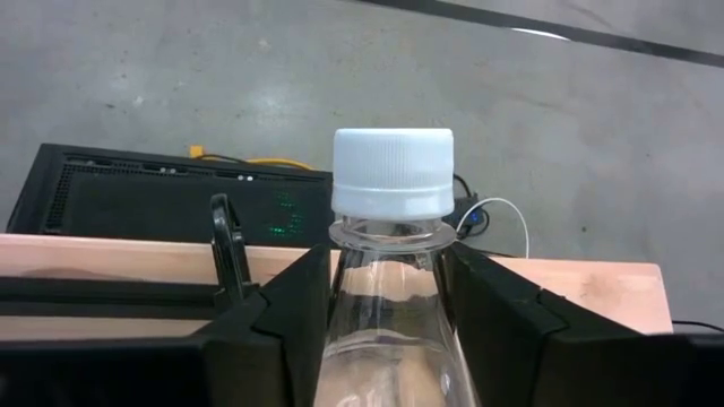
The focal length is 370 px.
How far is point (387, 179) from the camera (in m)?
0.097
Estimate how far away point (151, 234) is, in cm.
54.8
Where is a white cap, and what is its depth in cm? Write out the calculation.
Location: (393, 162)
Opposite edges: (333, 174), (451, 174)
Span in the image = 451 − 333 = 118 px
Actual span ≈ 3.3 cm
Depth = focal length × actual span / span in the image = 370 × 3.3 / 118 = 10.3 cm
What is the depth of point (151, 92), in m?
1.117
